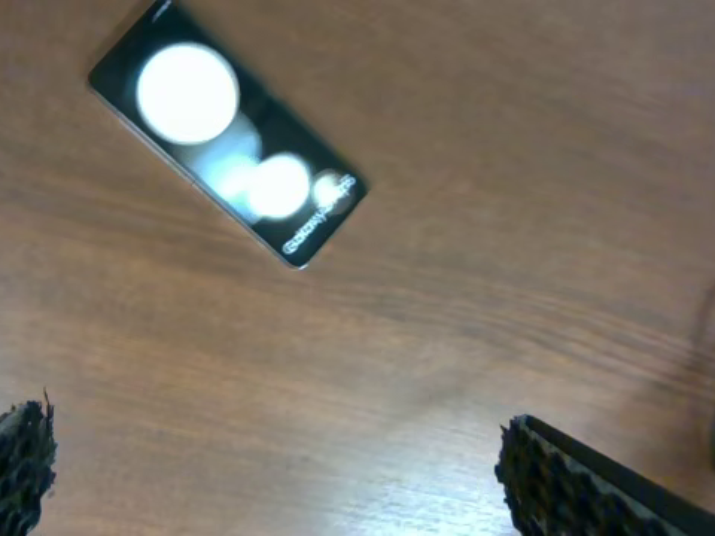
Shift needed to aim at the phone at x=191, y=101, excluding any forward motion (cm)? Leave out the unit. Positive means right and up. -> [-5.5, 3.6]
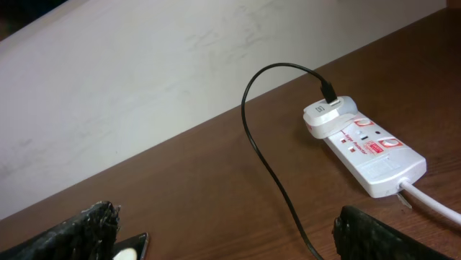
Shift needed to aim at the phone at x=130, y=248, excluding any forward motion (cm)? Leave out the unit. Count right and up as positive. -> [-15.1, -24.1]
